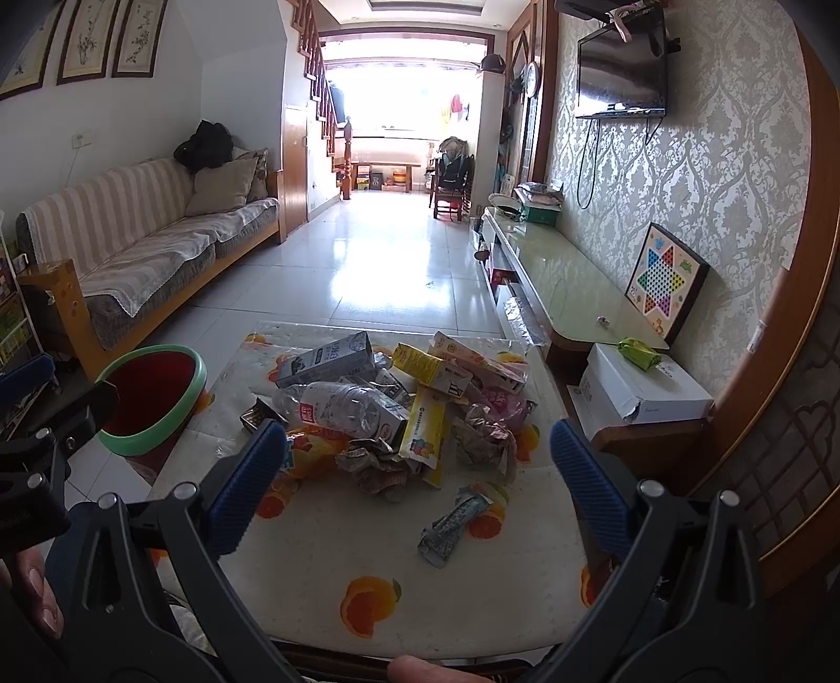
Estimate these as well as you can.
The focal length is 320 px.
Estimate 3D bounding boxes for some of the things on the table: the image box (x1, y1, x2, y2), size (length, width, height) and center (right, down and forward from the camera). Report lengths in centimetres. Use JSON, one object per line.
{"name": "crumpled silver wrapper", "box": [418, 487, 492, 568], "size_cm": [8.6, 3.8, 2.7], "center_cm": [3.4, 19.5, 30.0]}
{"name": "crumpled silver wrapper", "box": [335, 439, 411, 502], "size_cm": [7.5, 4.0, 6.8], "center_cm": [-5.0, 14.1, 33.1]}

